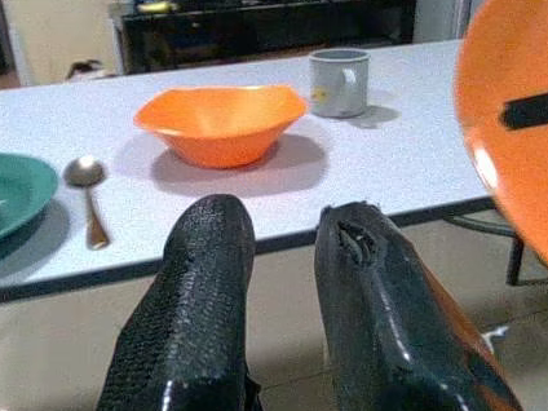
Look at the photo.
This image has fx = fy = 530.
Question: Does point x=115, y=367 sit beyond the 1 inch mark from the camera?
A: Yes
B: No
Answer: A

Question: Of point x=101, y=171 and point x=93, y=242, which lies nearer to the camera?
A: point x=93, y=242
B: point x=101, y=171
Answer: A

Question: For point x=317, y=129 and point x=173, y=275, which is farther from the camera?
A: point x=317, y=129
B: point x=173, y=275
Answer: A

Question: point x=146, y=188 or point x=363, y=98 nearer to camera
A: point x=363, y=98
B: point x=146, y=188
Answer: B

